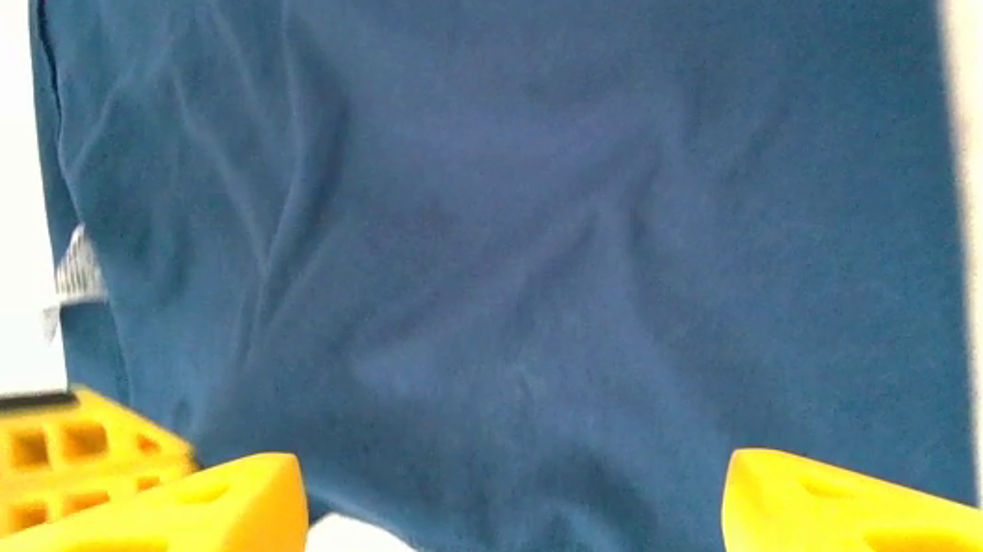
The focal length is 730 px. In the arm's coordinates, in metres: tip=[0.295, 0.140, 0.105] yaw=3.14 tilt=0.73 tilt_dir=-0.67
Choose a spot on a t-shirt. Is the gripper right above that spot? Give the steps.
T-shirt: pixel (528, 194)
Where the gripper would land: (748, 348)
Gap right in the image ~ -0.062 m
Gap up in the image ~ 0.037 m
Image right, in the arm's axes = (cos(yaw), sin(yaw)) = (cos(3.14), sin(3.14)) = (-1.000, 0.002)
Image up, in the arm's axes = (-sin(yaw), cos(yaw)) = (-0.002, -1.000)
Move = gap right * image right + gap up * image up = -0.062 * (-1.000, 0.002) + 0.037 * (-0.002, -1.000) = (0.062, -0.037) m
New position = tip + move = (0.295, 0.140) + (0.062, -0.037) = (0.357, 0.103) m
Distance to move = sqrt(0.062**2 + (-0.037)**2) = 0.072 m
Lined up (within 0.02 m)? 0.072 >= 0.02, so no
